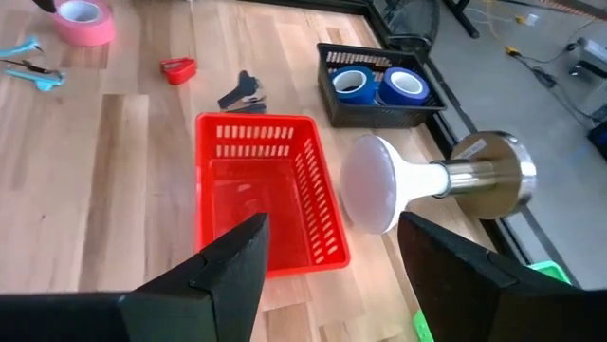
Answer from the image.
Measured left/right from the fingertips, the red plastic basket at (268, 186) sits 5.4 cm left.
The approach depth from the fingertips to the red plastic basket is about 19.8 cm.
